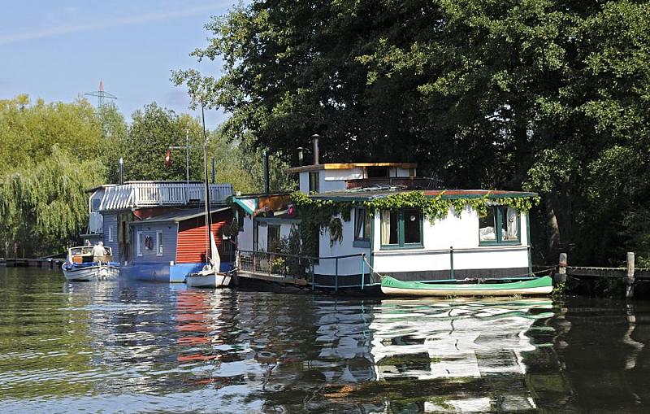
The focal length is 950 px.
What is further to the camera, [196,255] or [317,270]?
[196,255]

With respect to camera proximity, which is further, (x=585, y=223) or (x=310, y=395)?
(x=585, y=223)

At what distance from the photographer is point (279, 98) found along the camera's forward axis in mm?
46969

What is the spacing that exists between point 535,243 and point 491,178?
614 centimetres

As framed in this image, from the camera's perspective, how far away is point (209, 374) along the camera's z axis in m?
17.5

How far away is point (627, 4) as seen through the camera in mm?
29625

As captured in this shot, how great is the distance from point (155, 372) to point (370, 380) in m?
4.14

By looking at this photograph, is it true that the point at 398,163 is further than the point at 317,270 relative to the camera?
Yes

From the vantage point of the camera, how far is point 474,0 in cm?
3281

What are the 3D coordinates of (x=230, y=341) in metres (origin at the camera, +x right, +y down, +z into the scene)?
(-2.20, 3.11, 22.14)

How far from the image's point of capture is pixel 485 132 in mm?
37344

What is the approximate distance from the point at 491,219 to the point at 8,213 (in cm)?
4813

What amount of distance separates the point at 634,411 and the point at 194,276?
96.6 ft

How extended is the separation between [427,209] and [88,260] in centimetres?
2887

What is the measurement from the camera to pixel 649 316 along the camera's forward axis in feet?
83.8

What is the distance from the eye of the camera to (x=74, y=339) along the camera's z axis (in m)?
23.2

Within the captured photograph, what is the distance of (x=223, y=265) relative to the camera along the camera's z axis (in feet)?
148

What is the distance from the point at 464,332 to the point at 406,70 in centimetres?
1752

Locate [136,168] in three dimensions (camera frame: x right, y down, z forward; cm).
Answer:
(-1557, -316, 7894)

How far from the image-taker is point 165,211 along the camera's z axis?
52344 millimetres

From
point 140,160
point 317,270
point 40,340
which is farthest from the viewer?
point 140,160

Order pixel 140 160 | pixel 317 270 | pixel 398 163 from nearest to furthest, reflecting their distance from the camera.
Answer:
pixel 317 270 → pixel 398 163 → pixel 140 160

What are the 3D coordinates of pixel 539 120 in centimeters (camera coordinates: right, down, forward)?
(737, -295, 3272)
